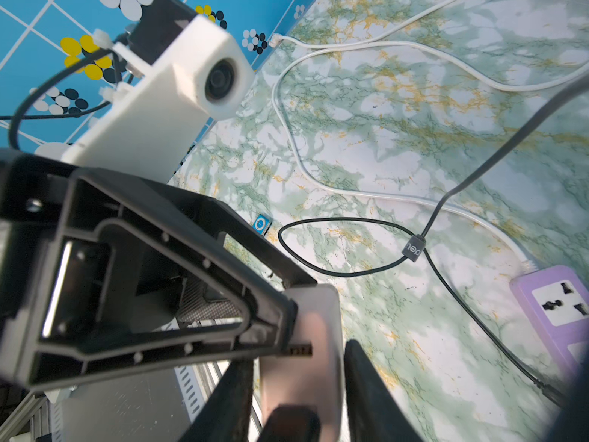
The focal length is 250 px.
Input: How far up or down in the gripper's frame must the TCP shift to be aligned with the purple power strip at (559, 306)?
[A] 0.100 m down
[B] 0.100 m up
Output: A
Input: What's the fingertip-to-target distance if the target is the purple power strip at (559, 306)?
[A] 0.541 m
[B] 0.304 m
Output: B
